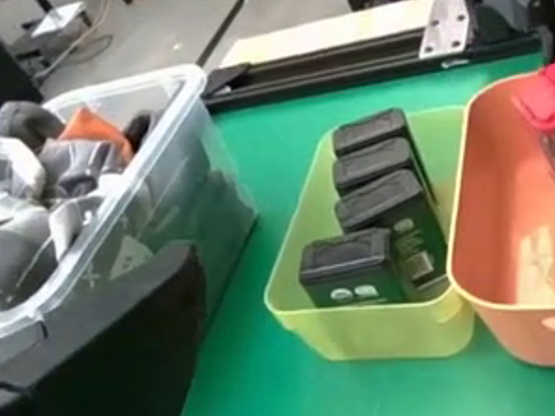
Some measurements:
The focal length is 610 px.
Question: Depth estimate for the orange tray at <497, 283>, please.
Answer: Roughly 0.388 m.

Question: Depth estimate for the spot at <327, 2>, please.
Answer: Roughly 2.986 m.

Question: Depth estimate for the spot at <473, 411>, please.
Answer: Roughly 0.352 m.

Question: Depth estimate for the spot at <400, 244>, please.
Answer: Roughly 0.398 m.

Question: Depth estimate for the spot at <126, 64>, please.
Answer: Roughly 3.517 m.

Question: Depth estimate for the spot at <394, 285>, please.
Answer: Roughly 0.364 m.

